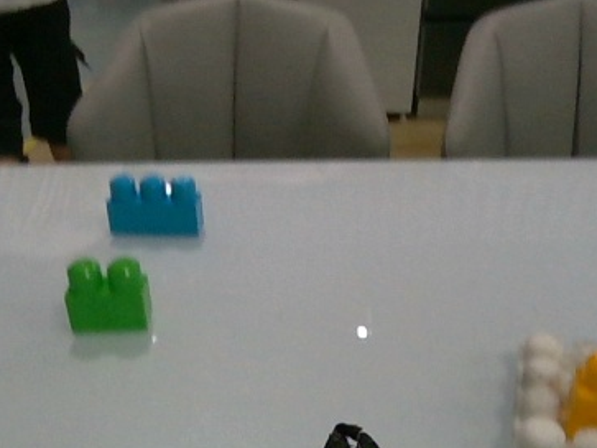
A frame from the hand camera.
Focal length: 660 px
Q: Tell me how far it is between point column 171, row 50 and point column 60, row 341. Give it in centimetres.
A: It's about 62.8 centimeters.
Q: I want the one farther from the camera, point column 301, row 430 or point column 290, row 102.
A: Point column 290, row 102 is the more distant one.
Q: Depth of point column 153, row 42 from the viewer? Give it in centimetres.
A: Somewhere near 103.8 centimeters.
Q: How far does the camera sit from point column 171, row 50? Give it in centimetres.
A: 103.9 centimeters.
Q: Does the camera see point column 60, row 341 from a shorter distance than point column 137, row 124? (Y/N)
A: Y
